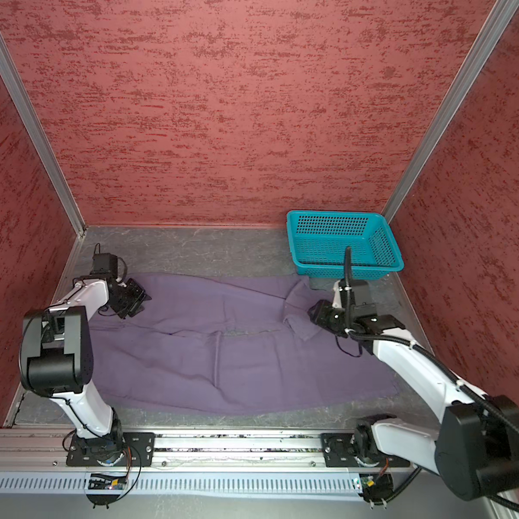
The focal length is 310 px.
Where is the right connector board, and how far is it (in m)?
(379, 487), 0.716 m
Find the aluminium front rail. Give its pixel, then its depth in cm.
(2, 449), 76.4 cm
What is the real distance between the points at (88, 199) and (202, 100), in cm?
57.5
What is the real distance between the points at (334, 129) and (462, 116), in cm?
33.2
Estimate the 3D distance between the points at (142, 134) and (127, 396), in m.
0.76
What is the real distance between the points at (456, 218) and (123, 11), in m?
1.02
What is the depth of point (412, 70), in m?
0.83
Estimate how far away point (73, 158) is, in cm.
104.1
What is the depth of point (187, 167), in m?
1.06
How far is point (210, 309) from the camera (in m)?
1.01
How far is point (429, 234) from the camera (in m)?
0.99
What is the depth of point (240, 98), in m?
0.88
